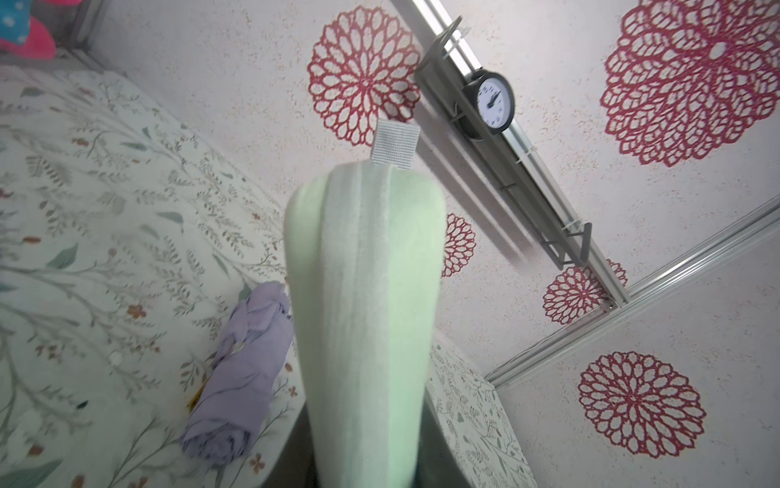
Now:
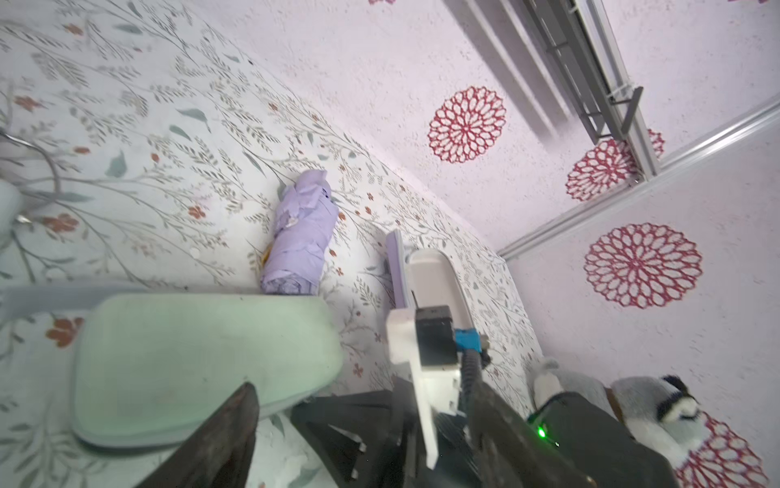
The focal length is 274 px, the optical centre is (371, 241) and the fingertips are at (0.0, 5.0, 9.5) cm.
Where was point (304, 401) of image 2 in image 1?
out of view
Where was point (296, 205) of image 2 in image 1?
[244, 327]
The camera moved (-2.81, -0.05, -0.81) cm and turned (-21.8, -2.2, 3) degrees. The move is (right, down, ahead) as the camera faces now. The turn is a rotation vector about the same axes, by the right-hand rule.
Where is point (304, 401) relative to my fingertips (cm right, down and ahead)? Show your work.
Match in image 1: out of view, so can't triangulate
Depth by eye ≈ 21.7 cm
Right of the camera ≈ -5.3 cm
Down from the camera ≈ 11.9 cm
From the fingertips = (right, down, depth) - fingertips = (-5.3, 11.9, 21.7) - (0.0, 5.0, 9.5) = (-5.3, 6.9, 12.2) cm
Between the fingers? no
